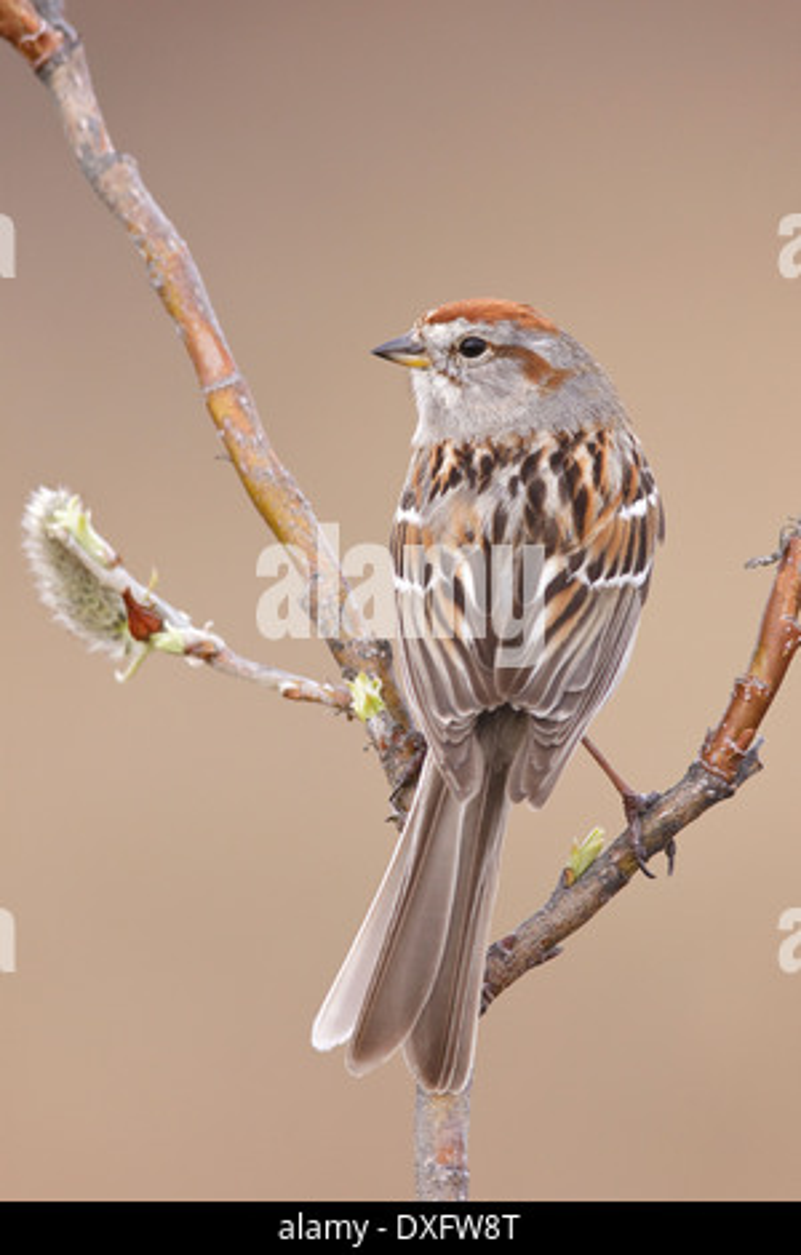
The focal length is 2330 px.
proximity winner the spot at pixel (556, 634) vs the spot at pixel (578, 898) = spot at pixel (578, 898)
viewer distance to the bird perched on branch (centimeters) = 40.5
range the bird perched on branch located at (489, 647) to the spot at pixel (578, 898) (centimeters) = 7.0
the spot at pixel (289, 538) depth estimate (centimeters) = 35.3
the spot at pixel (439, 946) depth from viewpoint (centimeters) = 36.2
